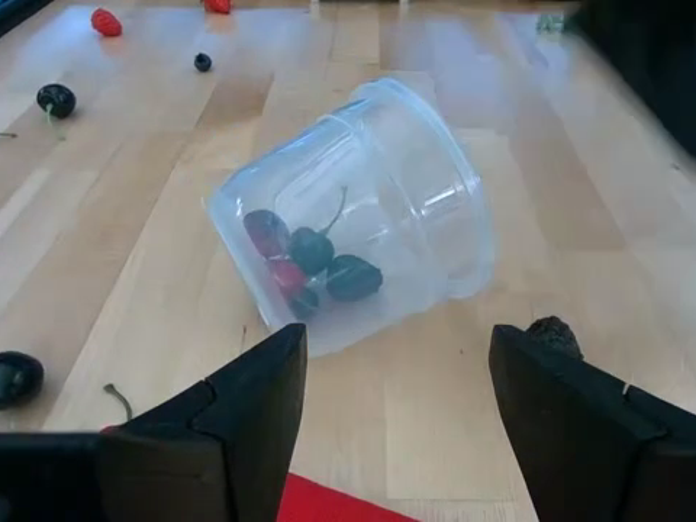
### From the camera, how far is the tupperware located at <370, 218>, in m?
0.163

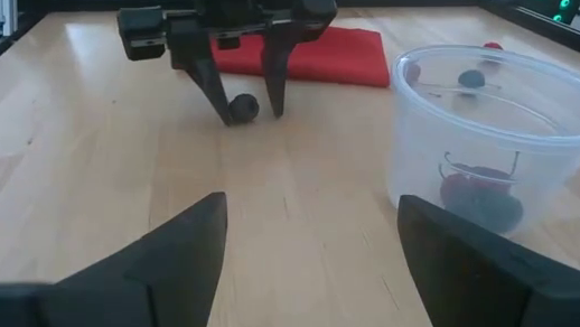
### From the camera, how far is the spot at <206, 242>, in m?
0.086

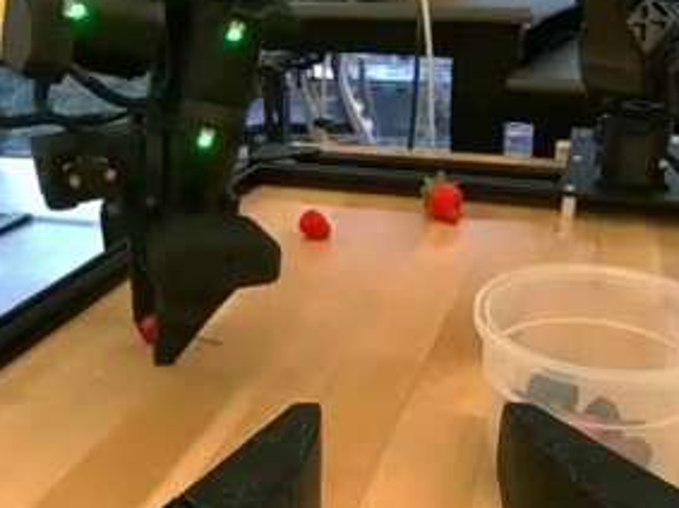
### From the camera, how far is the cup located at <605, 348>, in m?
0.379

